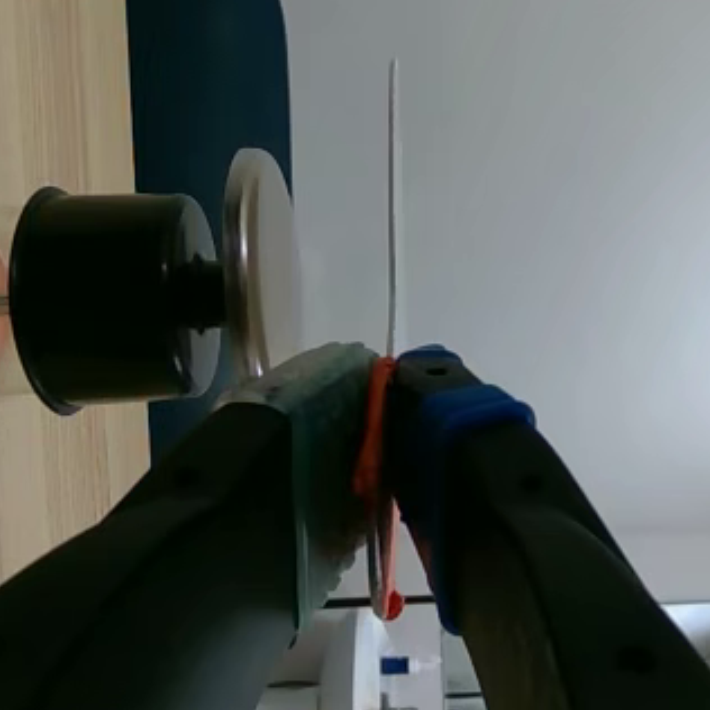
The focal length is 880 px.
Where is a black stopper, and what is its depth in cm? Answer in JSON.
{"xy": [117, 279], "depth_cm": 14.1}
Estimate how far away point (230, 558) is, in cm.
8.6
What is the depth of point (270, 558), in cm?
9.5
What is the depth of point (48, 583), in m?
0.07
